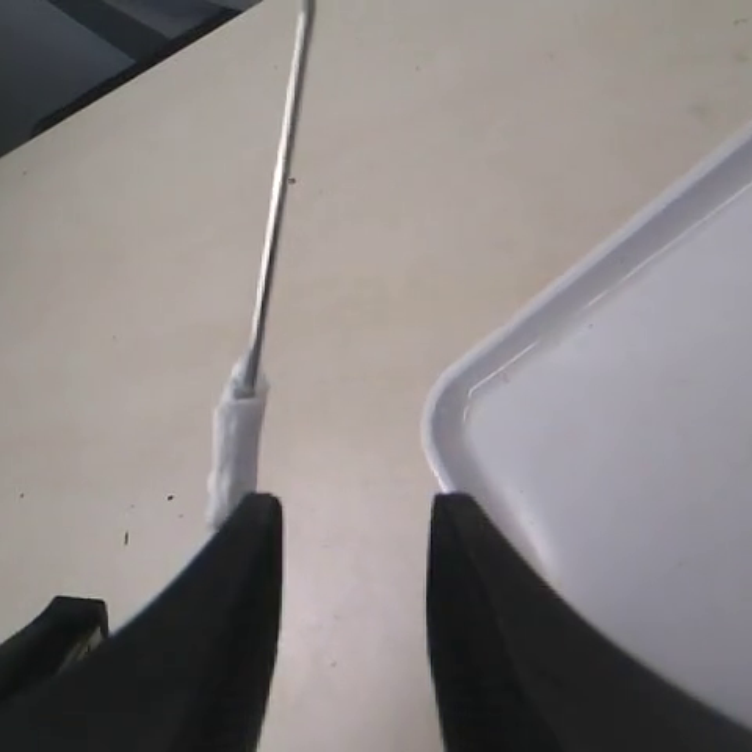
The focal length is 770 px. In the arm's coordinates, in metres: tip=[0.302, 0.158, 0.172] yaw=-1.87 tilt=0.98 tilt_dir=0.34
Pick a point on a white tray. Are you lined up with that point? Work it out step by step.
White tray: pixel (657, 422)
Spot straight below the gripper: (732, 605)
Offset right in the image ≈ -0.016 m
Offset up in the image ≈ 0.065 m
Image right, in the arm's axes = (cos(yaw), sin(yaw)) = (cos(-1.87), sin(-1.87)) = (-0.295, -0.956)
Image up, in the arm's axes = (-sin(yaw), cos(yaw)) = (0.956, -0.295)
Move = offset right × image right + offset up × image up = -0.016 × (-0.295, -0.956) + 0.065 × (0.956, -0.295) = (0.067, -0.004) m
Target = tip + move = (0.302, 0.158) + (0.067, -0.004) = (0.369, 0.154) m
Distance to move = √(0.067² + (-0.004)²) = 0.067 m
Lined up (within 0.02 m)? 0.067 ≥ 0.02, so no
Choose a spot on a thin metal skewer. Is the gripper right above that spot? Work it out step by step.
Thin metal skewer: pixel (292, 105)
Spot straight below the gripper: (732, 605)
Offset right in the image ≈ -0.227 m
Offset up in the image ≈ 0.320 m
Image right, in the arm's axes = (cos(yaw), sin(yaw)) = (cos(-1.87), sin(-1.87)) = (-0.295, -0.956)
Image up, in the arm's axes = (-sin(yaw), cos(yaw)) = (0.956, -0.295)
Move = offset right × image right + offset up × image up = -0.227 × (-0.295, -0.956) + 0.320 × (0.956, -0.295) = (0.373, 0.123) m
Target = tip + move = (0.302, 0.158) + (0.373, 0.123) = (0.675, 0.281) m
Distance to move = √(0.373² + 0.123²) = 0.393 m
Lined up (within 0.02 m)? 0.393 ≥ 0.02, so no
